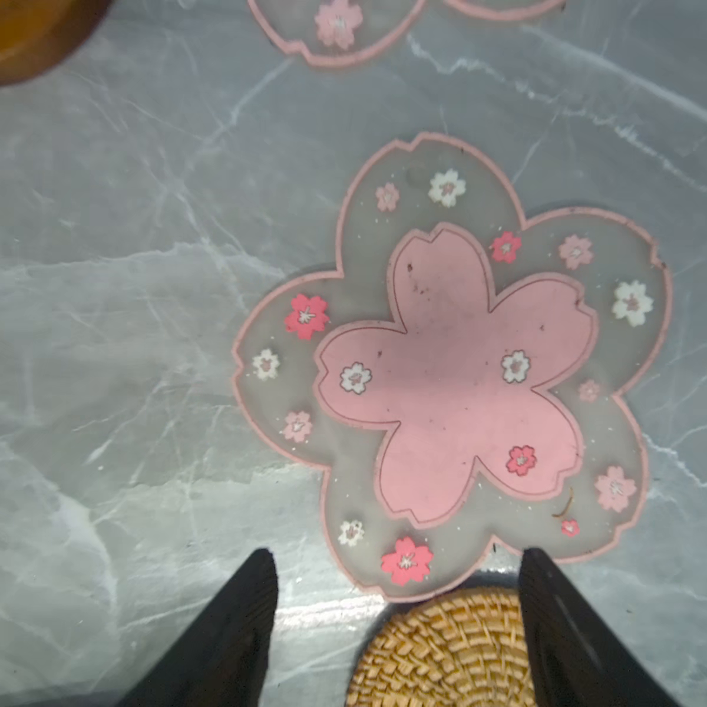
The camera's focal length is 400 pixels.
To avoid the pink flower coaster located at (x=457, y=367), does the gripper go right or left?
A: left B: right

A

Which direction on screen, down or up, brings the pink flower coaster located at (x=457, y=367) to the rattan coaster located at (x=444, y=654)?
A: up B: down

B

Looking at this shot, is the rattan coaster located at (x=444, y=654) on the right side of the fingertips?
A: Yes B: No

A

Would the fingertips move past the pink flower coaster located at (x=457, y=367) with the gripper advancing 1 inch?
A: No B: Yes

A

